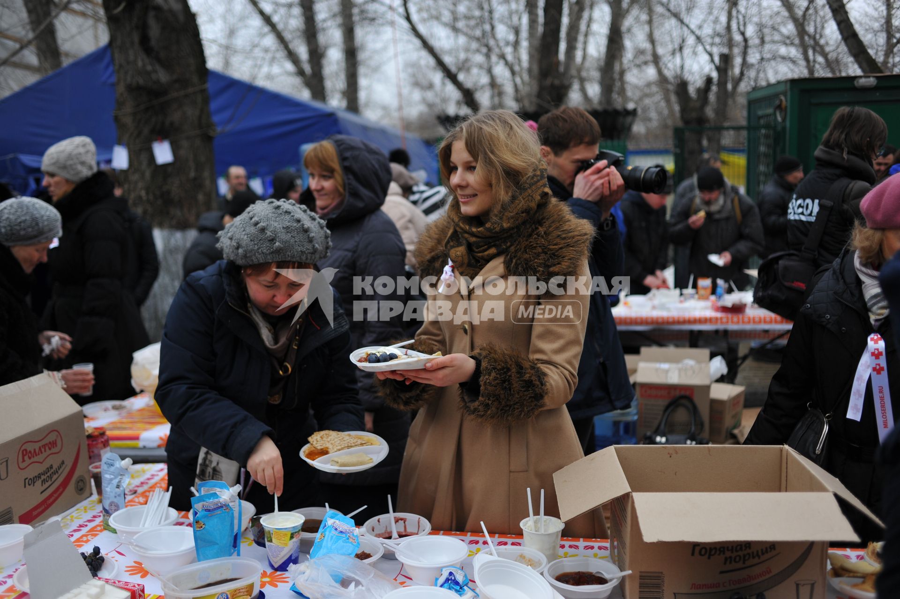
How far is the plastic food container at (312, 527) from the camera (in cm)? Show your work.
Opposite edges: (307, 507), (307, 553)
Actual size: about 14.2 cm
Size in pixels = 553 - 507 = 46 px
Focal length: about 660 px
Depth = focal length * actual size / size in pixels = 660 * 14.2 / 46 = 203.7 cm
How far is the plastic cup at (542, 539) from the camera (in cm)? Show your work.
Opposite edges: (548, 515), (548, 561)
Actual size: about 12.6 cm
Size in pixels = 561 - 515 = 46 px
Depth = focal length * actual size / size in pixels = 660 * 12.6 / 46 = 180.8 cm
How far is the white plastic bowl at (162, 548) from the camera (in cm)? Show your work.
Opposite edges: (129, 546), (195, 546)
Actual size: about 18.7 cm
Size in pixels = 195 - 129 = 66 px
Depth = focal length * actual size / size in pixels = 660 * 18.7 / 66 = 187.0 cm
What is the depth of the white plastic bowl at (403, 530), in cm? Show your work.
Opposite edges: (383, 555), (430, 523)
Actual size: about 16.9 cm
Size in pixels = sqrt((430 - 383)^2 + (555 - 523)^2) = 57 px
Depth = focal length * actual size / size in pixels = 660 * 16.9 / 57 = 195.7 cm
